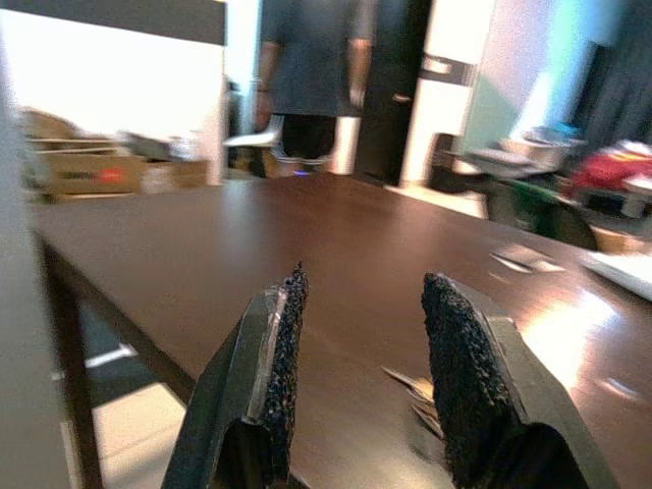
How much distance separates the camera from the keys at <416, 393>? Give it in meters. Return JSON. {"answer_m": 0.302}
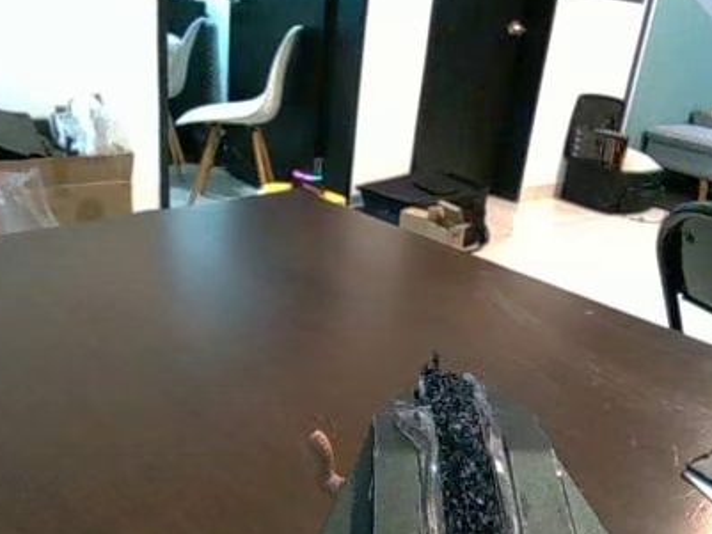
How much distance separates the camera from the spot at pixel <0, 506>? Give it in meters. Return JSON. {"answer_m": 0.303}
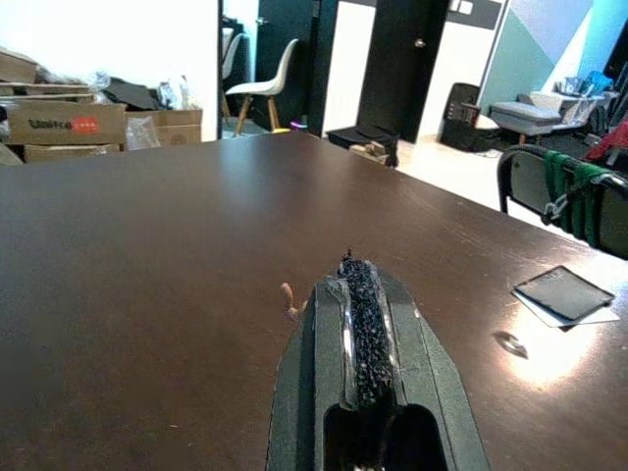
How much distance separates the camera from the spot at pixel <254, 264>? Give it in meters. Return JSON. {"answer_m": 0.369}
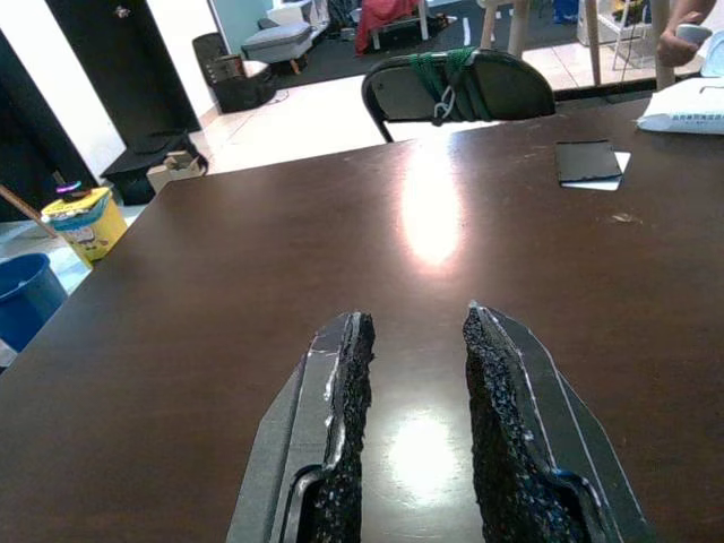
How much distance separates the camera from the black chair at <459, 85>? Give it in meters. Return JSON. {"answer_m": 0.840}
